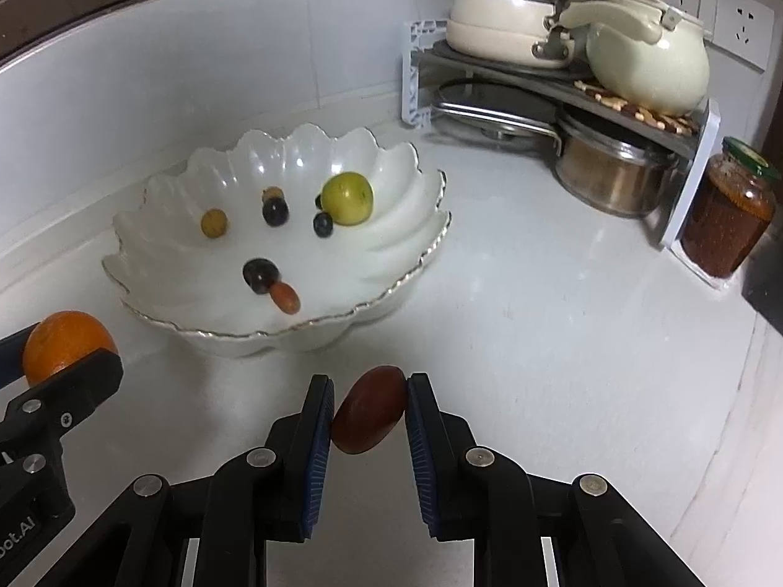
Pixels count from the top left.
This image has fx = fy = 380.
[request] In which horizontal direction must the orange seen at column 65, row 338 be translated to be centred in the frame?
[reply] right
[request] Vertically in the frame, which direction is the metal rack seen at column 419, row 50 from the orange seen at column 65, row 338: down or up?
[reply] up
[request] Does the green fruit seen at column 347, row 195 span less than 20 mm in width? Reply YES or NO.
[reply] NO.
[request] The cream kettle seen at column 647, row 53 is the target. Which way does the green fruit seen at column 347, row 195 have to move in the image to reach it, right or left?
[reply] right
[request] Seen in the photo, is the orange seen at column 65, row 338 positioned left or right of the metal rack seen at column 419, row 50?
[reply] left
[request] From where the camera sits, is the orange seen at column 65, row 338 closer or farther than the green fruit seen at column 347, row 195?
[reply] closer
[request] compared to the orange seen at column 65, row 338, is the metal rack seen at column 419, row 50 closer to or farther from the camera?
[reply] farther
